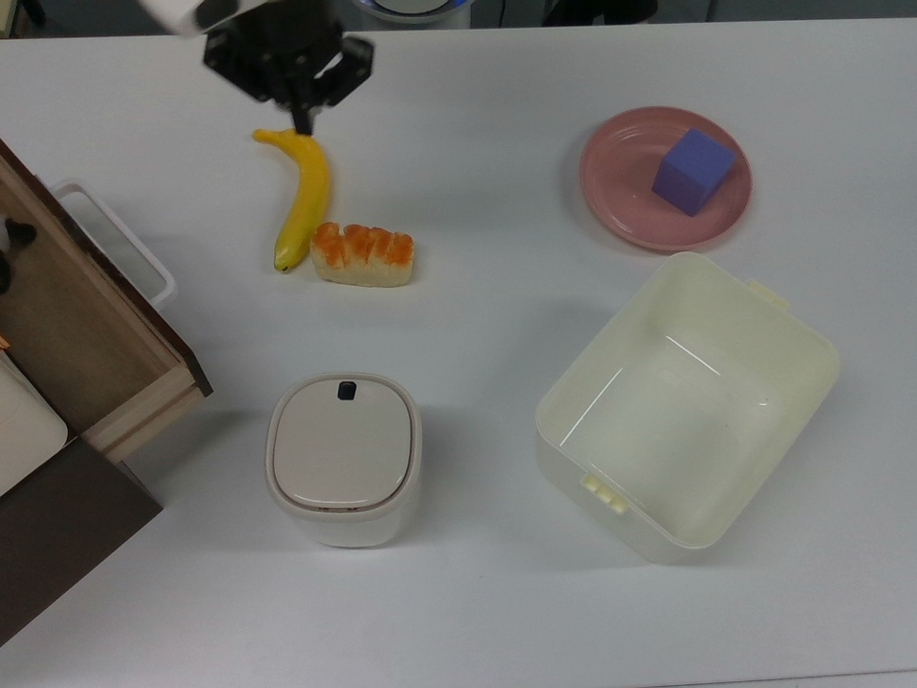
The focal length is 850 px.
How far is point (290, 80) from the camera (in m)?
0.673
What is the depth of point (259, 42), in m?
0.574
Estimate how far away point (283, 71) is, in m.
0.639
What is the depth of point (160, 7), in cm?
49.8
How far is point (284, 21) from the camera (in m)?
0.557
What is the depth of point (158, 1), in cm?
49.8
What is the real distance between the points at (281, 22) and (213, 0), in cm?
6.1
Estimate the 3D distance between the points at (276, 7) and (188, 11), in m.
0.065
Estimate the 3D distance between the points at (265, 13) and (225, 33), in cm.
7.5
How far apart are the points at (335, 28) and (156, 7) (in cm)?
14.8
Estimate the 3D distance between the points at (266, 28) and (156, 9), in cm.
7.8
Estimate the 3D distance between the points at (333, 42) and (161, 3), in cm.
14.0
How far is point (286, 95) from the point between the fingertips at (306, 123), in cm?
5.4
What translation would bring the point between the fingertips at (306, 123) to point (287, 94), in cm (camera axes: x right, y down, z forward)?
-0.3, -0.9, -5.5
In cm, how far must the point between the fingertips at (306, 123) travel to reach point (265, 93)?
5.8
